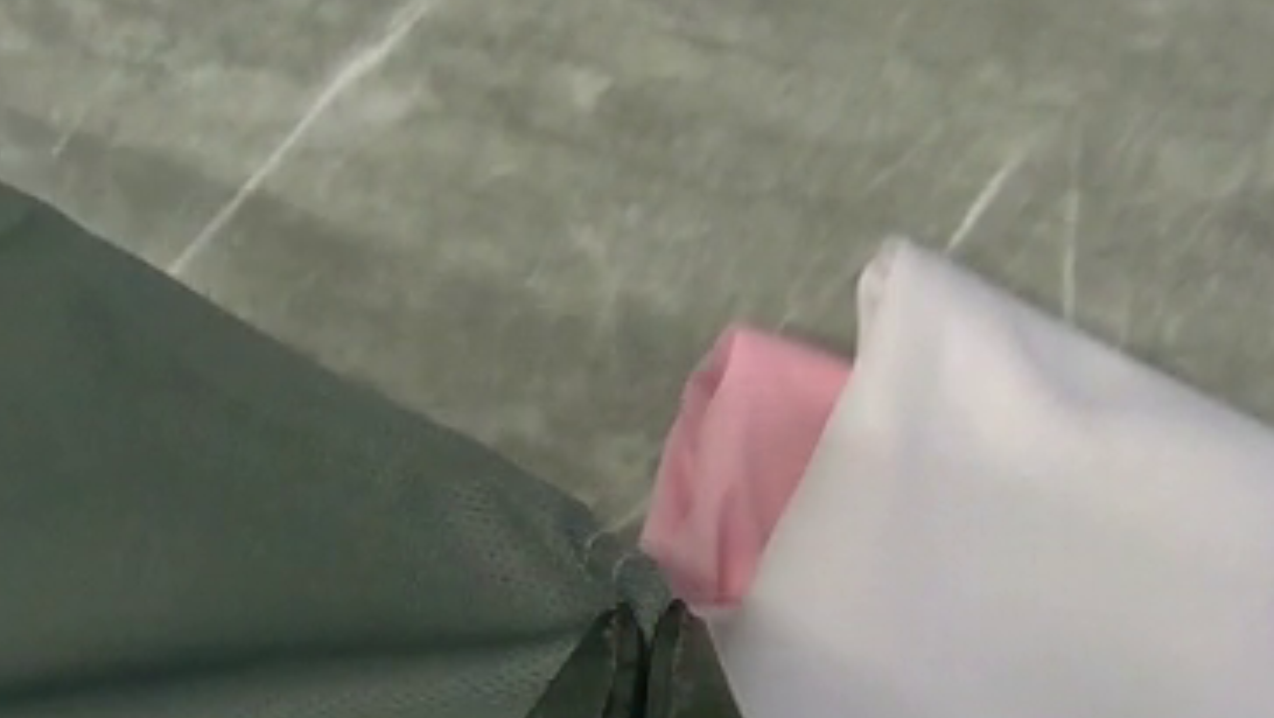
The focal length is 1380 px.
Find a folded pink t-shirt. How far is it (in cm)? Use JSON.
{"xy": [743, 450], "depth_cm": 25.1}
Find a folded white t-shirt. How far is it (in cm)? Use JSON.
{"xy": [1198, 663], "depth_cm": 25.1}
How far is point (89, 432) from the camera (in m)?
0.26
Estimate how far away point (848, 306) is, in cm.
27.9
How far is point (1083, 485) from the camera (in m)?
0.25
